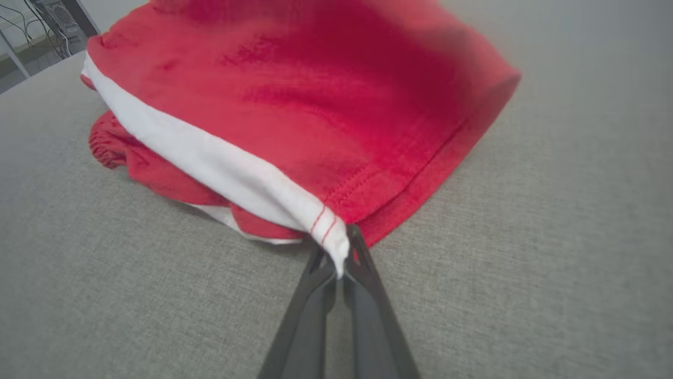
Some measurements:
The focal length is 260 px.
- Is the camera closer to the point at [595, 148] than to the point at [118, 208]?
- Yes.
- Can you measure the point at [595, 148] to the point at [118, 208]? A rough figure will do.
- 10 inches.
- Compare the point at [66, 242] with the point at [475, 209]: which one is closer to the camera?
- The point at [475, 209].
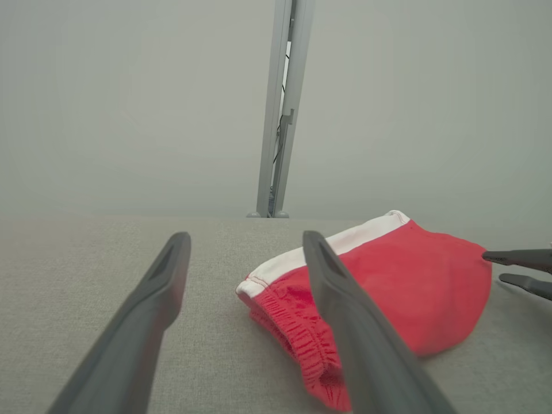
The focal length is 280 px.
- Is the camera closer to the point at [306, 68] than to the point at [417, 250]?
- No.
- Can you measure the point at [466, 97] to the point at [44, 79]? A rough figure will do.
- 36 inches.
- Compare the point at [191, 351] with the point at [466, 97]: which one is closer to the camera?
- The point at [191, 351].
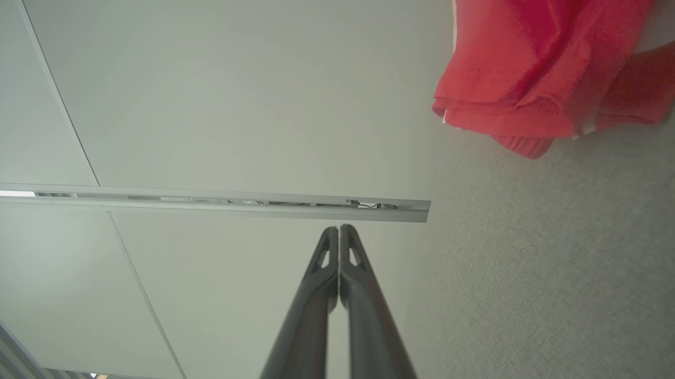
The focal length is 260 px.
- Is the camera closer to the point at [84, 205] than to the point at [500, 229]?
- No.
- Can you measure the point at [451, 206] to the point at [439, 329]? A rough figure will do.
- 6 inches.
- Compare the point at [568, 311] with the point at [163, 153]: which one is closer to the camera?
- The point at [568, 311].
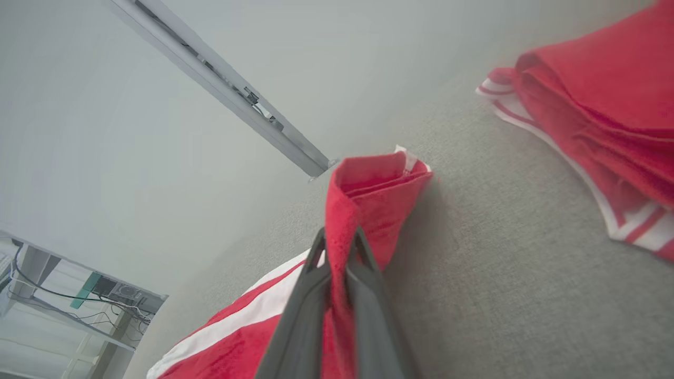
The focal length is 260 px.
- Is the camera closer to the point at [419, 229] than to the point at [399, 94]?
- Yes.
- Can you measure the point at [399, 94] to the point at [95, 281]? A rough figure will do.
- 63 inches.
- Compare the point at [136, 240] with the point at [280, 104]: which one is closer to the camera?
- The point at [280, 104].
